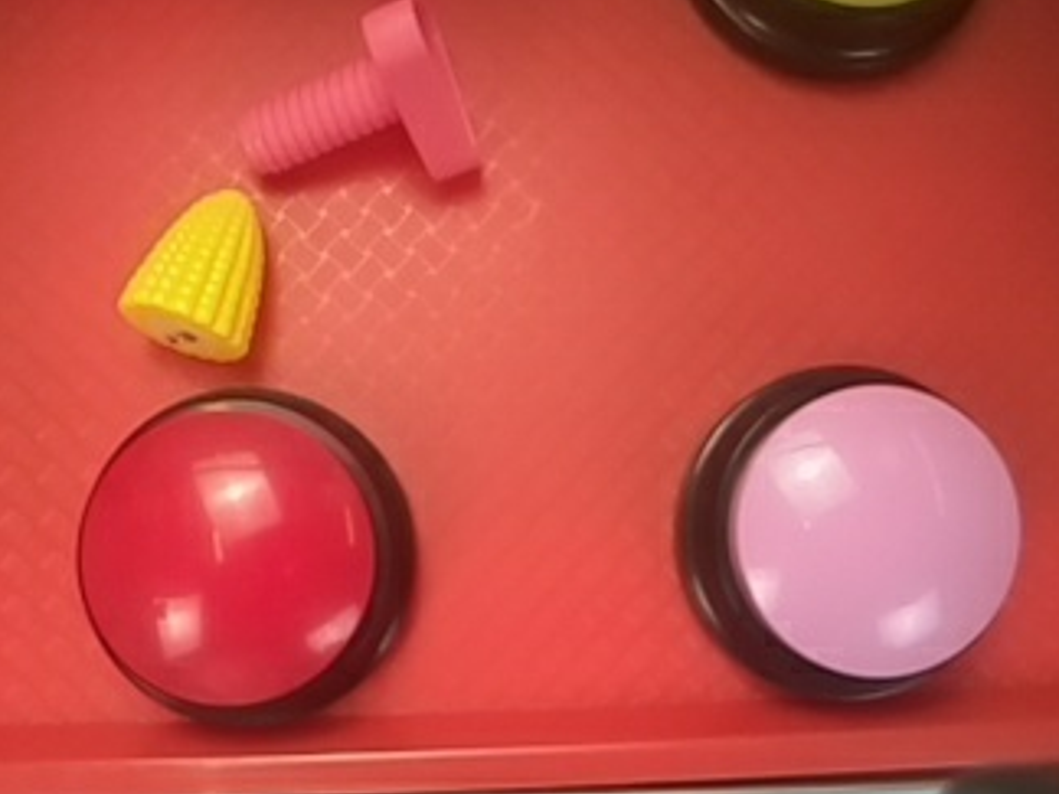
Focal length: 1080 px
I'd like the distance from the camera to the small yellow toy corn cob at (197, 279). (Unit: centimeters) around 26.6 centimeters
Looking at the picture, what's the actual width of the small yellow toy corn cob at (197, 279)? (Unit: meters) around 0.030 meters
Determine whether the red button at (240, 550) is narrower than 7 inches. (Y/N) Y
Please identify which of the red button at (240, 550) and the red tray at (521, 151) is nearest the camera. the red button
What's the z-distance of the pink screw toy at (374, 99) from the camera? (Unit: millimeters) around 271 millimeters
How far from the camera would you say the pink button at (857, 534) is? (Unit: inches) around 10.2 inches
